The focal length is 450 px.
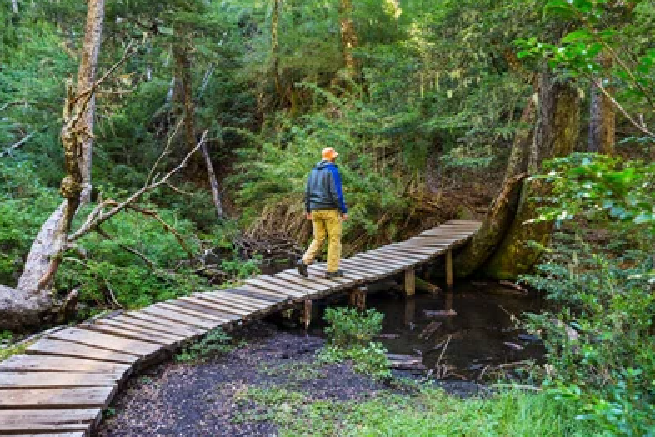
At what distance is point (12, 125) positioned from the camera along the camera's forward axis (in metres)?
12.8

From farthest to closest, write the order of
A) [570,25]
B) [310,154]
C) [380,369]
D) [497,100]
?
[310,154] → [497,100] → [570,25] → [380,369]

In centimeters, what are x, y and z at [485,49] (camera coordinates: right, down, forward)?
(311, -335, 882)

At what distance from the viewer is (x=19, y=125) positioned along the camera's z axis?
13399mm

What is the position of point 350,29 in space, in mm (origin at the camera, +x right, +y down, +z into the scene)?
(680, -5597, 13005)

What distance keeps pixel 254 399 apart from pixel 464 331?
4260 mm

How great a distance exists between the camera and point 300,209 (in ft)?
39.5

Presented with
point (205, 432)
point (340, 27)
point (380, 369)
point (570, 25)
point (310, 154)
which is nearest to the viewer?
point (205, 432)

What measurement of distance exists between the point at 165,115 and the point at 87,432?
15081mm

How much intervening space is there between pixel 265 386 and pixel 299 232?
24.8ft

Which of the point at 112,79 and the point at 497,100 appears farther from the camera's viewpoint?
the point at 112,79

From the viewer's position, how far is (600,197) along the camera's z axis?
174 centimetres

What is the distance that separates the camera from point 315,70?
1440cm

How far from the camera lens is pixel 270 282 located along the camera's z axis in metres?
7.47

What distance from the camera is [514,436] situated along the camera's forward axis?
11.1 feet

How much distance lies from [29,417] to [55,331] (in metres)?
2.04

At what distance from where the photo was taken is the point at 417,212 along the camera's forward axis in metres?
11.9

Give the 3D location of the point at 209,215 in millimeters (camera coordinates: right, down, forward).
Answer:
(-3544, -99, 13322)

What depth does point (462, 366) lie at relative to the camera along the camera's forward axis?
605 centimetres

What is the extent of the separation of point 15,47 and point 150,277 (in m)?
16.0

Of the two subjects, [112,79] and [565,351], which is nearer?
[565,351]

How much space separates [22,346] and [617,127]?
44.0 feet

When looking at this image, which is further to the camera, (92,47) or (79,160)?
(92,47)
